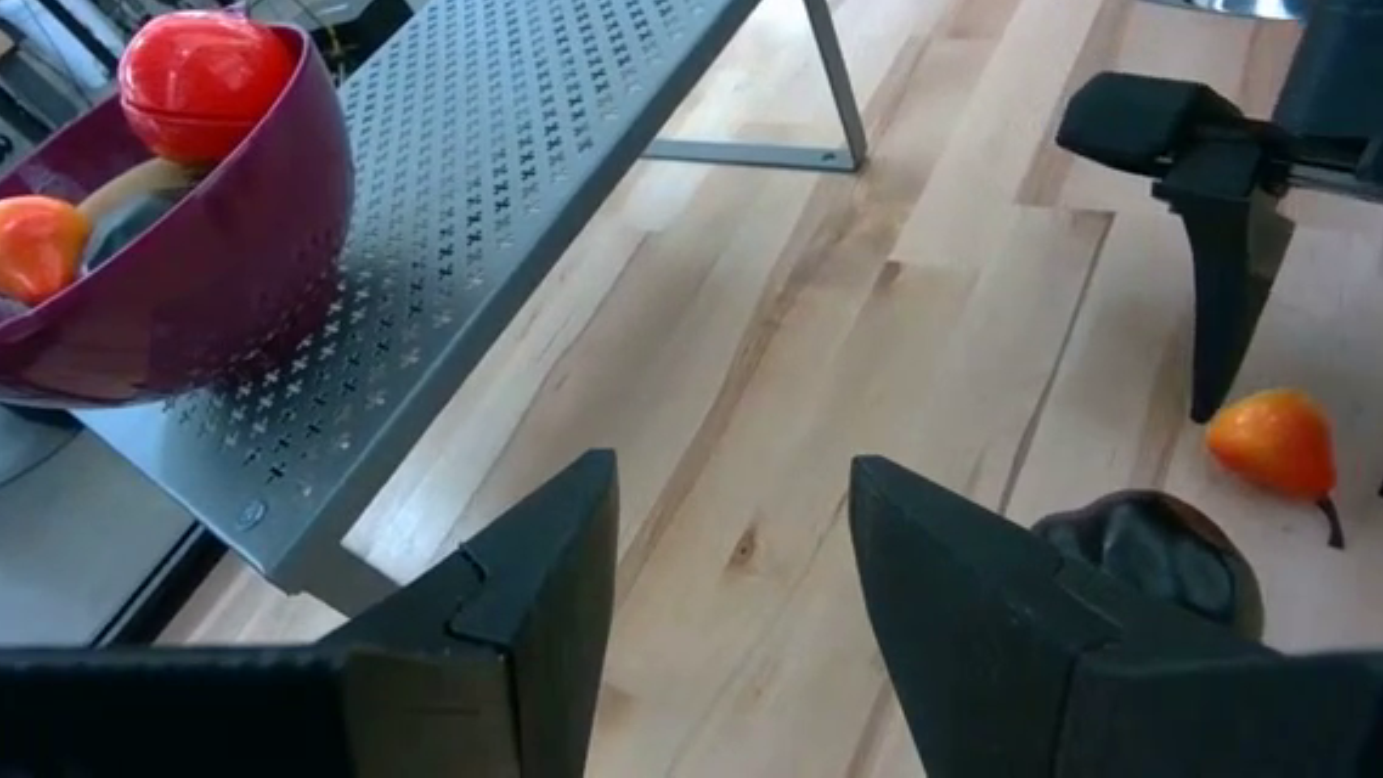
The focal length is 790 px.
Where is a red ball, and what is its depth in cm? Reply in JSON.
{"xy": [205, 71], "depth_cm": 24.3}
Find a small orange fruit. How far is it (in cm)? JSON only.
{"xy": [1269, 429], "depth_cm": 23.1}
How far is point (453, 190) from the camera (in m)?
0.29
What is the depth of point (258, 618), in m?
0.38
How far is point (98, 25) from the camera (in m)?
3.25
